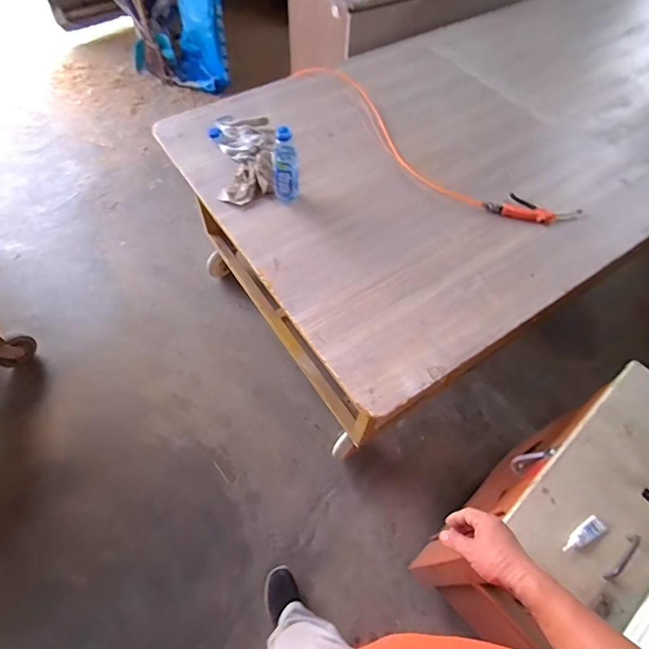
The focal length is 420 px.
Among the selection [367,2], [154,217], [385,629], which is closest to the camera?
[385,629]

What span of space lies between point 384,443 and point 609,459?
2.969ft

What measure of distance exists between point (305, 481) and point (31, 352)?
1.25 meters

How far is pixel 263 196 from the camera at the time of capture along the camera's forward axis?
49.78 inches

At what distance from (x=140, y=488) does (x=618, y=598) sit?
4.630ft

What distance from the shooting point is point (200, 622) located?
130.2 centimetres

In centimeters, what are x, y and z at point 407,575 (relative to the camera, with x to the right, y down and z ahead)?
(26.9, 81.6, 137.7)

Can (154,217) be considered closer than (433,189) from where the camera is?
No

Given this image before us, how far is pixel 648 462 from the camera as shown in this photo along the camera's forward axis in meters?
0.85

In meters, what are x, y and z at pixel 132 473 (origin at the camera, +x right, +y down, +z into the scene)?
(-0.699, 0.540, 1.538)

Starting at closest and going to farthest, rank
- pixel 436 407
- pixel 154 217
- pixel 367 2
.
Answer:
pixel 436 407, pixel 367 2, pixel 154 217

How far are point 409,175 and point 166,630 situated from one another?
160.3 cm

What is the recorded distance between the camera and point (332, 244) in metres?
1.22

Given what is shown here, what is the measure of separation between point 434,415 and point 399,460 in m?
0.26

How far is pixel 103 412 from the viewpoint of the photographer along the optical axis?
1.66 m

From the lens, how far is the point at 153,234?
7.233 feet

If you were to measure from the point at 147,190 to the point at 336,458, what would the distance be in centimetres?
186.3

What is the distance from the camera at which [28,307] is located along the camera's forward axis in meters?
1.89

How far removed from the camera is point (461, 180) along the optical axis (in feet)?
4.94

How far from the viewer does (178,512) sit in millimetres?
1476

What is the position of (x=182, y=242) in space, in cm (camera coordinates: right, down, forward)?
(-72.1, -41.6, 214.4)

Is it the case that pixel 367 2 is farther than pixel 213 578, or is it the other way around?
pixel 367 2
